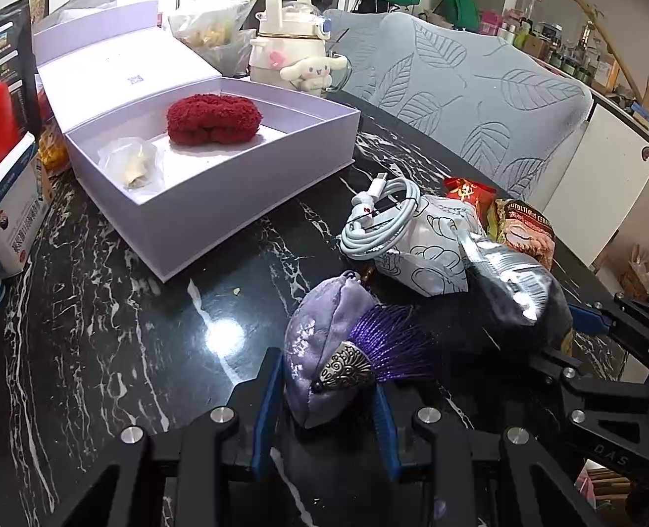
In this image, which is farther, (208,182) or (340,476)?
(208,182)

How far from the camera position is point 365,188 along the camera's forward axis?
273 mm

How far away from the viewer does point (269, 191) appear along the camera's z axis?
220 millimetres

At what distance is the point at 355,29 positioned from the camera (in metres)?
0.74

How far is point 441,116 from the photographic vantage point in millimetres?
466

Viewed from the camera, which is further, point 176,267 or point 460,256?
point 176,267

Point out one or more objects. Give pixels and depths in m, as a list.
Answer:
- purple tassel (393, 344): 0.100 m
- open lilac cardboard box (234, 201): 0.194 m
- black marbled table (125, 340): 0.141 m
- red fluffy scrunchie (213, 117): 0.264 m

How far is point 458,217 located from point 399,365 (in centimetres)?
10.7

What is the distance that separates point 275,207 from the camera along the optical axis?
236mm

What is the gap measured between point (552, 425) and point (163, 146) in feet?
1.42

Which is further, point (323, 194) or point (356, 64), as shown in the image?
point (356, 64)

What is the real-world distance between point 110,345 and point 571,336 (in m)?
0.26

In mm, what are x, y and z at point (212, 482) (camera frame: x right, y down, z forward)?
(-24, 47, 50)

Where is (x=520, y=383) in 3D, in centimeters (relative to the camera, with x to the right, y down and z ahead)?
(12.4, 7.4, 15.1)

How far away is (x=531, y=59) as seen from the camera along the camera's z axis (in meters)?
0.35

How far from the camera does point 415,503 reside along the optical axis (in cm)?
10.3

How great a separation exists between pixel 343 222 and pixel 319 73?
21.1 cm

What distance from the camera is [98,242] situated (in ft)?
0.62
